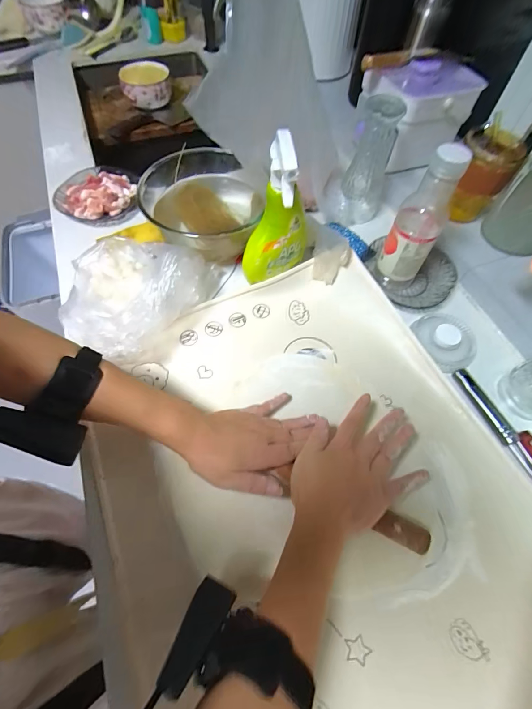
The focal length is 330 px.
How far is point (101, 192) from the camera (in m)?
0.572
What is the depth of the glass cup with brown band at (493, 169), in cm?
52.5
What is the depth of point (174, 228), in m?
0.484
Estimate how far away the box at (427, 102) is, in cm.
59.0
